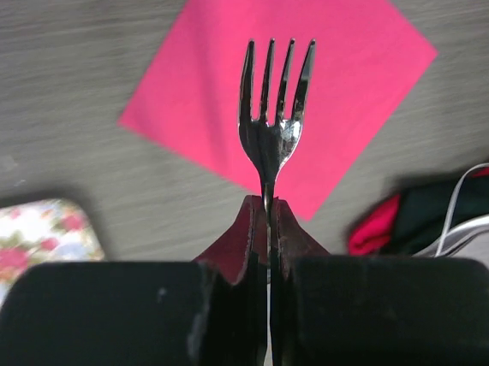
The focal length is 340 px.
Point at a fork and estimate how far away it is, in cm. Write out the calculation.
Pixel: (269, 144)
Edge pixels: (240, 138), (296, 147)
Size in pixels = √((296 - 240)² + (147 - 138)²) = 57 px
Physical size ≈ 2.2 cm
Depth = focal length · physical size / size in pixels = 340 · 2.2 / 57 = 13.1 cm
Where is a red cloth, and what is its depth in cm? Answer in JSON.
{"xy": [370, 235], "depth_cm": 35.8}
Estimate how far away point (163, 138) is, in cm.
27.6
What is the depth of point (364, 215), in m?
0.361
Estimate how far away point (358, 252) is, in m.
0.355
